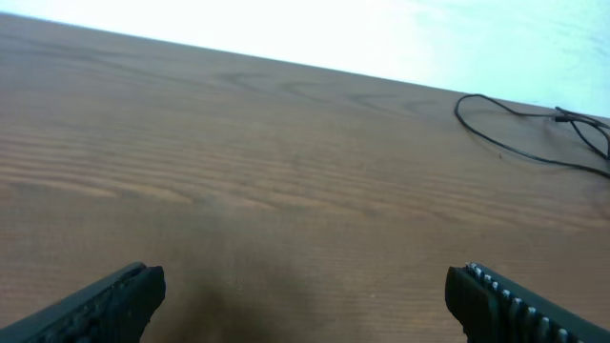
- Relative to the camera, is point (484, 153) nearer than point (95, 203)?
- no
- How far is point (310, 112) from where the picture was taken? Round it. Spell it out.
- forty-three centimetres
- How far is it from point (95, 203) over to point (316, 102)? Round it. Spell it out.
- thirty-one centimetres
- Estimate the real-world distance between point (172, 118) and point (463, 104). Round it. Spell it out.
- fifty-one centimetres
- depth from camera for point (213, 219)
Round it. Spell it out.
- twenty-six centimetres
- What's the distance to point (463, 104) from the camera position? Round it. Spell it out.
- fifty-eight centimetres
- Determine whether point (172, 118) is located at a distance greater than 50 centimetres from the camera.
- no
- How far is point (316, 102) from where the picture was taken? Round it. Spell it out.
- forty-six centimetres
